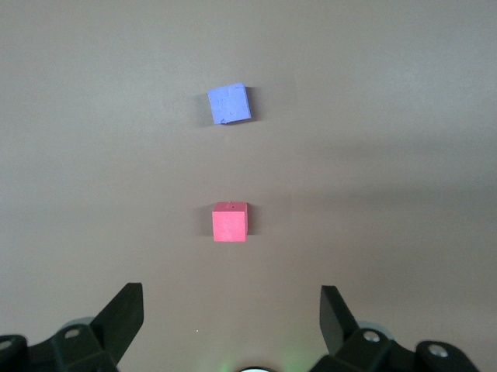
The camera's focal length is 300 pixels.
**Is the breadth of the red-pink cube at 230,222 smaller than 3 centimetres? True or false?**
false

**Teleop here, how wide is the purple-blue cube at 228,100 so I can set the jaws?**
6.1 centimetres

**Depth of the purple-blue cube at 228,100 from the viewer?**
50.4 centimetres

